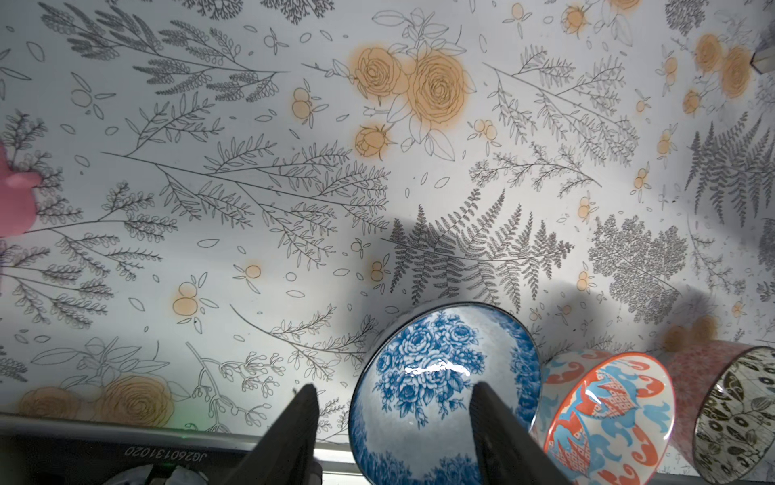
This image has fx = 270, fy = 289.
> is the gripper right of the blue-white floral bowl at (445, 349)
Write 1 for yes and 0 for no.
0
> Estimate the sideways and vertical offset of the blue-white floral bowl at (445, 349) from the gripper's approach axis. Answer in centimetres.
4 centimeters right and 7 centimeters down.
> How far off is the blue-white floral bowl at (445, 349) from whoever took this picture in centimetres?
20 centimeters.
